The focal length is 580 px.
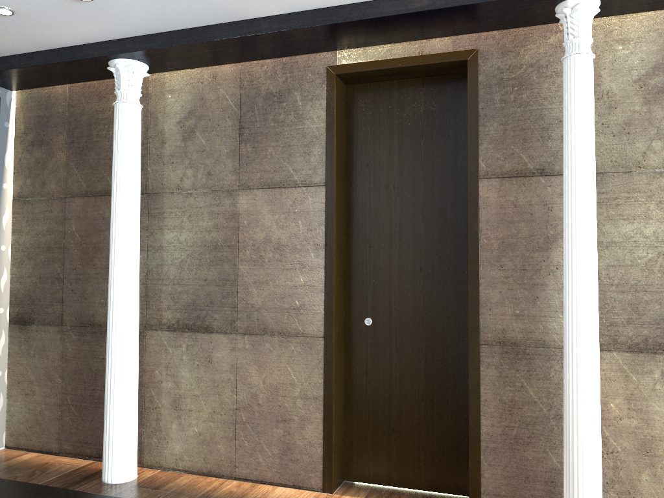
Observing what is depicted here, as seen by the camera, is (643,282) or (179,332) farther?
(179,332)

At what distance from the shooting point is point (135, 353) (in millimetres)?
3997

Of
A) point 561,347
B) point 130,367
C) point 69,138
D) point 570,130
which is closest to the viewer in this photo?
point 570,130

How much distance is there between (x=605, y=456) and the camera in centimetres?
321

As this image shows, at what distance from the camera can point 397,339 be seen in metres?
3.86

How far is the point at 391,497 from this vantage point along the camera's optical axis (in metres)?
3.66

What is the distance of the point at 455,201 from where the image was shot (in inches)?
148

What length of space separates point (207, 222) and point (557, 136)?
7.77ft

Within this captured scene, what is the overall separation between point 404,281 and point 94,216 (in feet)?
7.98

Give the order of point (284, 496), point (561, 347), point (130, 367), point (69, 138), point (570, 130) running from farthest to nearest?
1. point (69, 138)
2. point (130, 367)
3. point (284, 496)
4. point (561, 347)
5. point (570, 130)

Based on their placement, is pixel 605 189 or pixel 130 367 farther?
pixel 130 367

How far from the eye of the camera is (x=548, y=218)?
3359 mm

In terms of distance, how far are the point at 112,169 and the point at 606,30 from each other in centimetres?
327

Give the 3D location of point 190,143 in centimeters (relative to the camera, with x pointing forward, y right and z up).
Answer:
(417, -102, 76)

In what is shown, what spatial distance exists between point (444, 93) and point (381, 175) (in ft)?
2.23

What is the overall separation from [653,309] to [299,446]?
2303mm

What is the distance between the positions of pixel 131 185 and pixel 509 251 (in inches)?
101

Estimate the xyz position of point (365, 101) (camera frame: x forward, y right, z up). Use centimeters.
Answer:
(400, 23, 103)

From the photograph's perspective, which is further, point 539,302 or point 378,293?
point 378,293

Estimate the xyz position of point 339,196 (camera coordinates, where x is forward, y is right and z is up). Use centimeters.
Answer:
(389, 5, 36)

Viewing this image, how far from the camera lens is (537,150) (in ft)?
11.1

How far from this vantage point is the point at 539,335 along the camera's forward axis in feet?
11.0

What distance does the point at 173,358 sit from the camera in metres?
4.14
